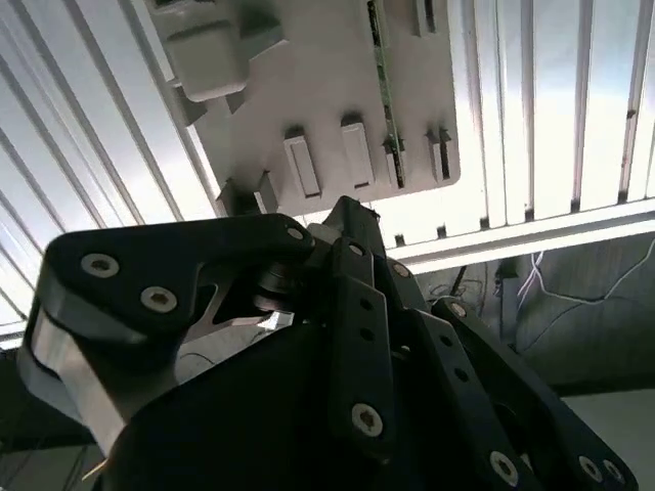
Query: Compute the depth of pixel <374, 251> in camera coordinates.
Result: 5.3 inches
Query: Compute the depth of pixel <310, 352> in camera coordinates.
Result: 3.3 inches
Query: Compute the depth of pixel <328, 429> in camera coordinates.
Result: 2.4 inches
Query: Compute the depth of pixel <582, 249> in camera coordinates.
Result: 53.4 inches
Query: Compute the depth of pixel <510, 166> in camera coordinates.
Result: 13.6 inches
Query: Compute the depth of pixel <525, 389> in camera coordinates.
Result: 3.8 inches
